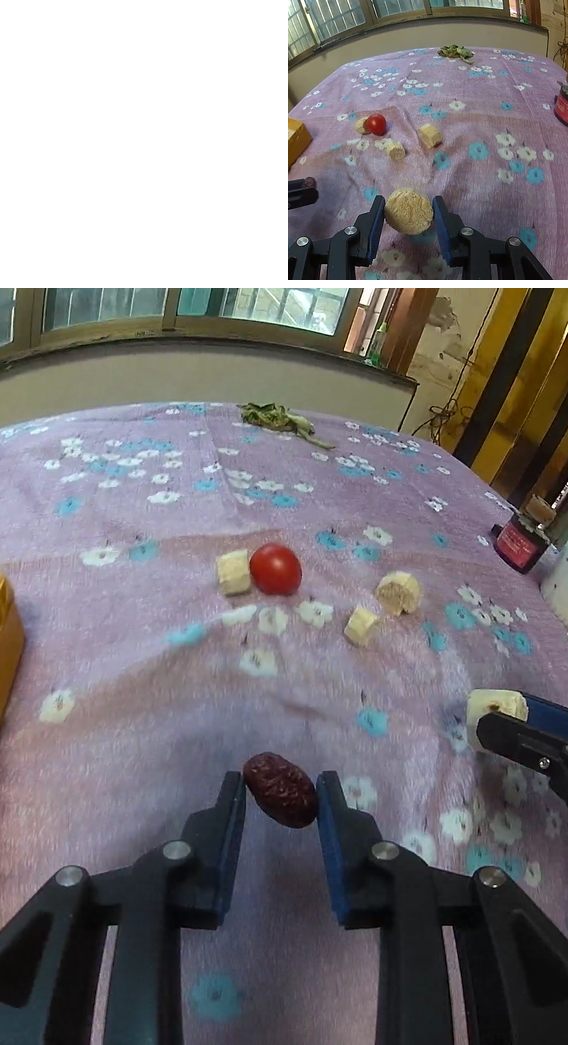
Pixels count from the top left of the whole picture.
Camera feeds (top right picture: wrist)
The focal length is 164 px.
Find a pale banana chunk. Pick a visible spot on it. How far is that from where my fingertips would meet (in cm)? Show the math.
Where the fingertips would meet: at (408, 202), depth ≈ 12.9 cm
Pale banana chunk: at (409, 210), depth ≈ 10.3 cm
Ahead = object depth − fingertip depth = 10.3 − 12.9 = -2.6 cm
Right of the fingertips ≈ 0.1 cm
Down from the fingertips ≈ -0.2 cm
Straight-line distance = √(ahead² + right² + down²) = √((-2.6)² + 0.1² + (-0.2)²) = 2.6 cm
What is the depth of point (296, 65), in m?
1.259
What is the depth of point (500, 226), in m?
0.122
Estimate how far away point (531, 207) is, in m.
0.122
